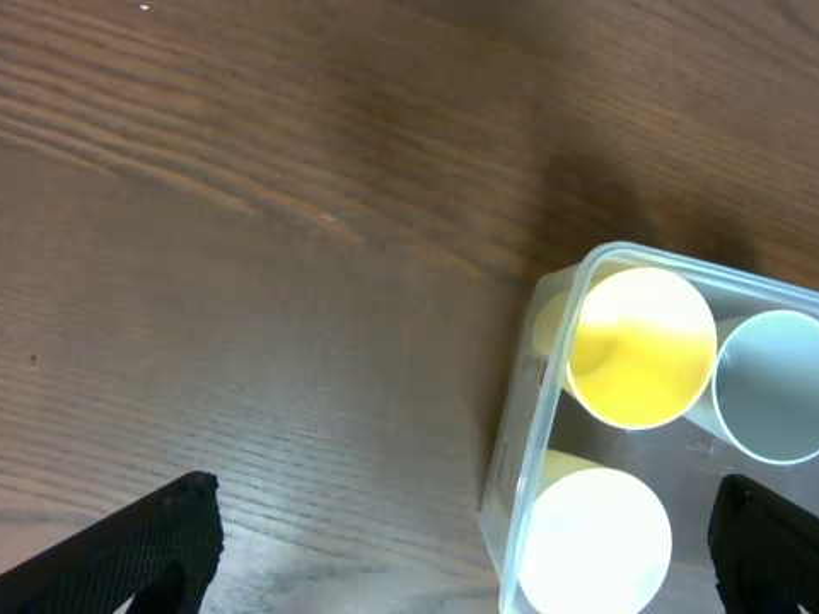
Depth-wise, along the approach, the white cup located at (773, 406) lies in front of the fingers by 183 mm.
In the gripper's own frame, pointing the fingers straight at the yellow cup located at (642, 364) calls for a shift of 104 mm right and 95 mm down.
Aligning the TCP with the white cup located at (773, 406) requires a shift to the right.
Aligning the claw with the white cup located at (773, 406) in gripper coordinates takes 177 mm right and 114 mm down.
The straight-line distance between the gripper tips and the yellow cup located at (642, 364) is 243 mm.
